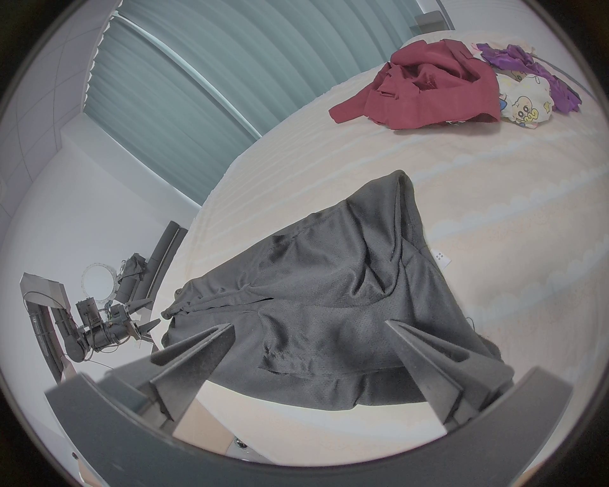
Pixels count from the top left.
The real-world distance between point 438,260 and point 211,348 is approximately 16.8cm.
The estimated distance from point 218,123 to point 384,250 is 191.9cm.
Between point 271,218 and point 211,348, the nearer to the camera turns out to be point 211,348.
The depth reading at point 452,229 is 11.5cm.
